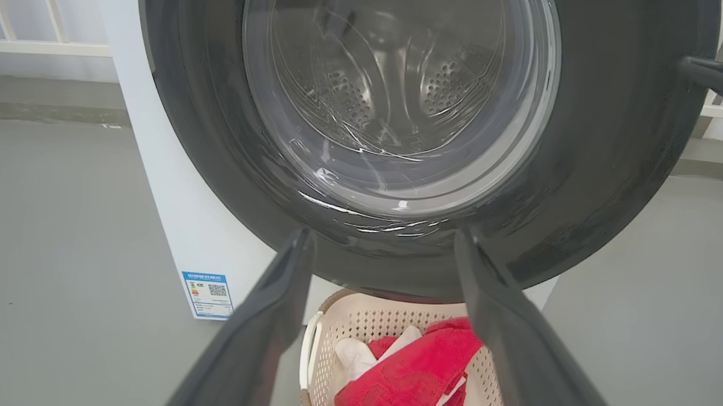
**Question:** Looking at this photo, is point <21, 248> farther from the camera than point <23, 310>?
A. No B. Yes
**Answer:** B.

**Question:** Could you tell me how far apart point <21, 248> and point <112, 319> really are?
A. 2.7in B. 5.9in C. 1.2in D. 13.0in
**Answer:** D.

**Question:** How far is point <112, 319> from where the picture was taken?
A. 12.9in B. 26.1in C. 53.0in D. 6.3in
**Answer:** B.

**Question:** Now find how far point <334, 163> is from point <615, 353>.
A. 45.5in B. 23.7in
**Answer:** B.

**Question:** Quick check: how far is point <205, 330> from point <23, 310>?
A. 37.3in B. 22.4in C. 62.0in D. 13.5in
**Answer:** D.

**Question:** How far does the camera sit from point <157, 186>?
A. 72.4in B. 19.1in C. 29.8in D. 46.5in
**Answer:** B.

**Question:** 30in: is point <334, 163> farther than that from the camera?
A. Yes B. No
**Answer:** B.

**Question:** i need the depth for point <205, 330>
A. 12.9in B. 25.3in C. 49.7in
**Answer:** B.

